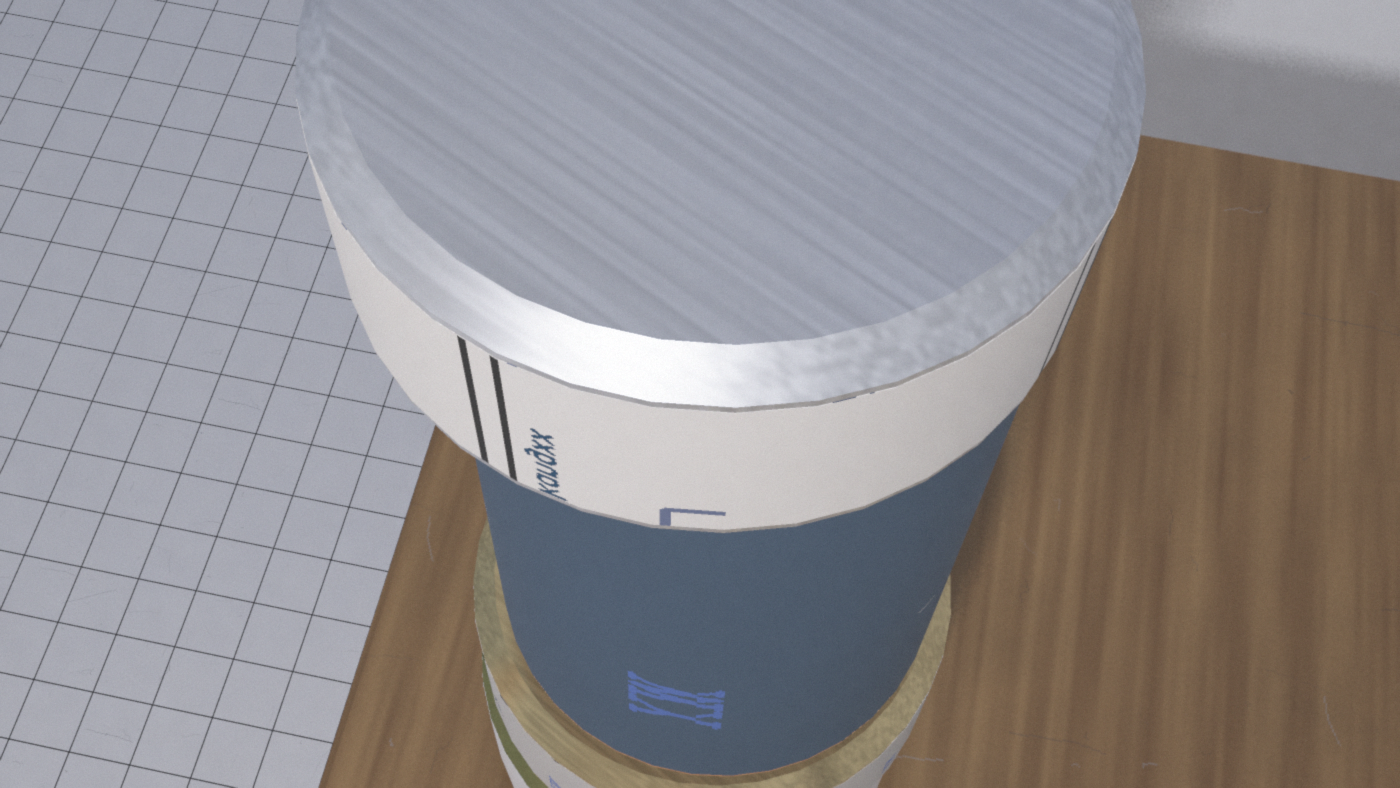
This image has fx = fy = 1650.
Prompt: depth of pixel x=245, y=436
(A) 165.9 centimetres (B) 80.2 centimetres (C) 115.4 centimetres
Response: (C)

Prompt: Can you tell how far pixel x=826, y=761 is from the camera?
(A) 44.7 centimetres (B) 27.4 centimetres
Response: (B)

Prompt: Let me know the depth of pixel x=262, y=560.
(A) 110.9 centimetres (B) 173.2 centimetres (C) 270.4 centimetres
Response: (A)

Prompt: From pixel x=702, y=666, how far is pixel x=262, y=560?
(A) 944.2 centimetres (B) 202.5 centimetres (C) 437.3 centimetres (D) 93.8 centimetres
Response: (D)

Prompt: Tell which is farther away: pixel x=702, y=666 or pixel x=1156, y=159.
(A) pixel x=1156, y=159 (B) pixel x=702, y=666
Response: (A)

